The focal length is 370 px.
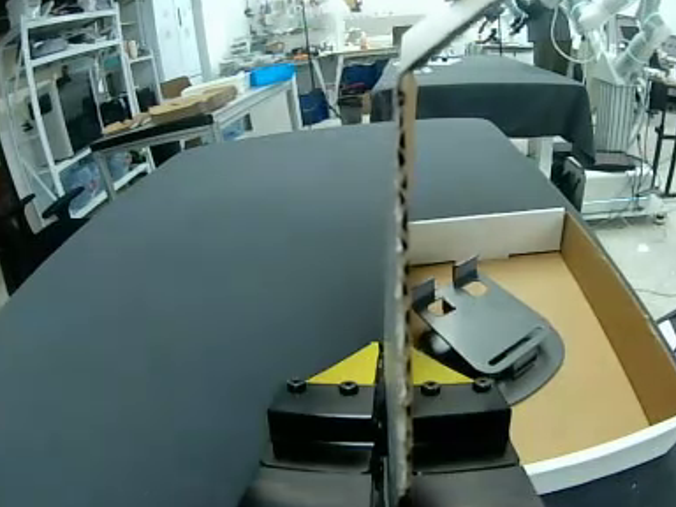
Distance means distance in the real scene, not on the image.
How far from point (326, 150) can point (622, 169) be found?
1.535 m

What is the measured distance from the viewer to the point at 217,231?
42.1cm

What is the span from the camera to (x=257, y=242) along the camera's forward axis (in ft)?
1.259

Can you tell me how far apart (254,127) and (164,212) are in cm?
342.6

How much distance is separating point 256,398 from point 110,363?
0.143m

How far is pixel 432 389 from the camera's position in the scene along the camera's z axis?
0.082m

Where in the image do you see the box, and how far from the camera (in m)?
(611, 370), 0.176 m

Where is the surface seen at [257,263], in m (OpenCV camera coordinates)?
(-0.077, 0.010, 0.350)

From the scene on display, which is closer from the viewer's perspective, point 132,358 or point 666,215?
point 132,358

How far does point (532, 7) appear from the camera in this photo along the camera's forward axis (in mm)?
1029

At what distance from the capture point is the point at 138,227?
1.537 feet

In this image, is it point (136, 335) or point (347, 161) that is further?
point (347, 161)

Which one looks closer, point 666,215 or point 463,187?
point 463,187

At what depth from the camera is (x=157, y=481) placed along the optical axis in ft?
0.561

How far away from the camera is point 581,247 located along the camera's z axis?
0.770ft

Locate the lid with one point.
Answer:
(402, 206)

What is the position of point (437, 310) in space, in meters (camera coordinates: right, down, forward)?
(0.066, 0.039, 0.240)

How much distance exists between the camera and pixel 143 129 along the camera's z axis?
1.357 m

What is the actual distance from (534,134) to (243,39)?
4.482 meters

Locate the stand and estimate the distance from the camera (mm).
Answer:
[486, 333], 205 mm
